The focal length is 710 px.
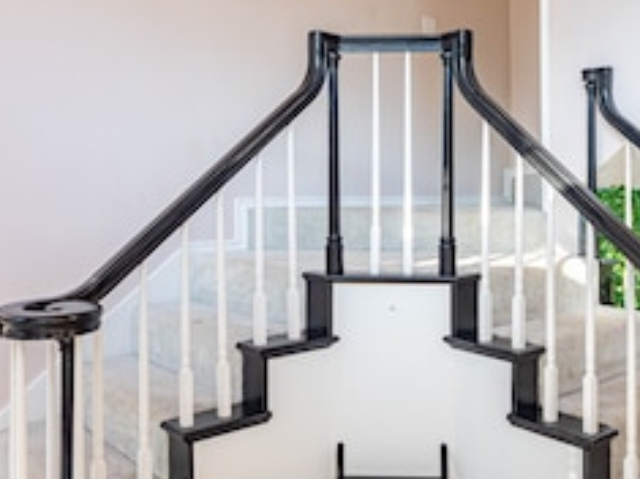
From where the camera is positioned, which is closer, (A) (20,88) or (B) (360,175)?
(A) (20,88)

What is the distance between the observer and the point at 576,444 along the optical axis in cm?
202

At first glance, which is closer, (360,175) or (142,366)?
(142,366)

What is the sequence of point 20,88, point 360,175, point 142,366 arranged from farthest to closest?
1. point 360,175
2. point 20,88
3. point 142,366

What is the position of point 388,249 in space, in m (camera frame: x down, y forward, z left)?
(0.03, 3.21, -0.33)

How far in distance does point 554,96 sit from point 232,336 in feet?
6.13

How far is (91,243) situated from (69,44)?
84cm

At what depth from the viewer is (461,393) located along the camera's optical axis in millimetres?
2436

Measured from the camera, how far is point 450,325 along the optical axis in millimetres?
2425

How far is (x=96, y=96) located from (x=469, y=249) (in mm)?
1807

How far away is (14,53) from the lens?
294cm

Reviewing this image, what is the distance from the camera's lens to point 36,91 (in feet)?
9.84

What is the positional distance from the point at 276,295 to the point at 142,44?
1341mm

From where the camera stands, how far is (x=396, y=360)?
249 cm

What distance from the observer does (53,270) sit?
10.1 ft

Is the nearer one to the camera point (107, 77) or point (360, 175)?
point (107, 77)

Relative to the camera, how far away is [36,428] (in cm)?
291

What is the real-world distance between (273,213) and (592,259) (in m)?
1.81

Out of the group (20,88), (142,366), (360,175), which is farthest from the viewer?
(360,175)

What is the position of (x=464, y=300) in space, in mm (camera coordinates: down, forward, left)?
(201, 2385, -507)

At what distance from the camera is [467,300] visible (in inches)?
94.0

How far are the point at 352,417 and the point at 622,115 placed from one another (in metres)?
1.72

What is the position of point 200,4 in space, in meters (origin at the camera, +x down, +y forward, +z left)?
(-1.14, 3.39, 0.55)
